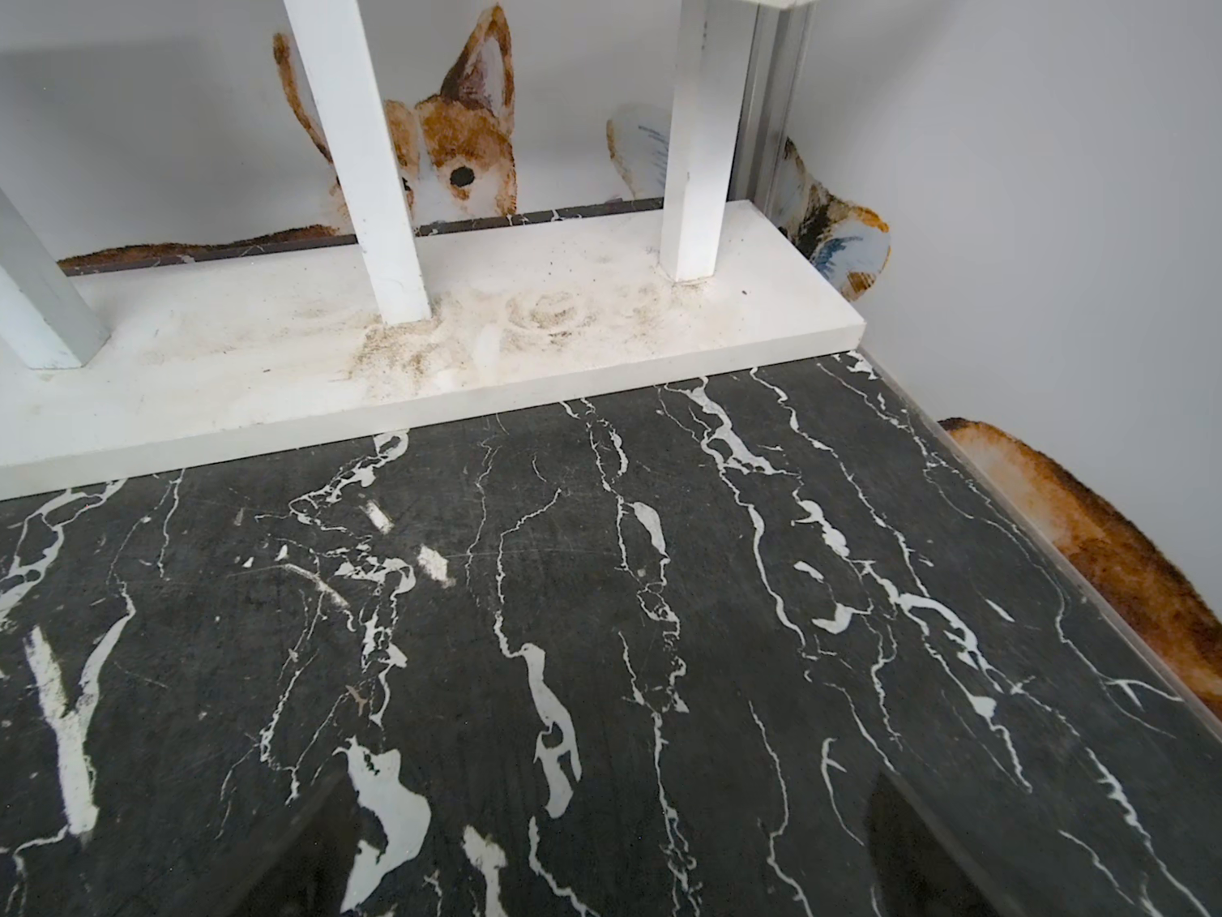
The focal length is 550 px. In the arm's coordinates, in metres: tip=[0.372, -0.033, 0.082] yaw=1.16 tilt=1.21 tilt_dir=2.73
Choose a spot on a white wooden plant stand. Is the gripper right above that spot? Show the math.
White wooden plant stand: pixel (367, 353)
Spot straight below the gripper: (617, 884)
Gap right in the picture: about -0.123 m
Gap up in the picture: about 0.197 m
Picture right, in the arm's axes = (cos(yaw), sin(yaw)) = (cos(1.16), sin(1.16)) = (0.399, 0.917)
Picture up, in the arm's axes = (-sin(yaw), cos(yaw)) = (-0.917, 0.399)
Move = gap right * picture right + gap up * picture up = -0.123 * (0.399, 0.917) + 0.197 * (-0.917, 0.399) = (-0.230, -0.034) m
Target = tip + move = (0.372, -0.033) + (-0.230, -0.034) = (0.142, -0.067) m
Distance to move = sqrt((-0.230)^2 + (-0.034)^2) = 0.232 m
Lined up (within 0.02 m)? 0.232 >= 0.02, so no
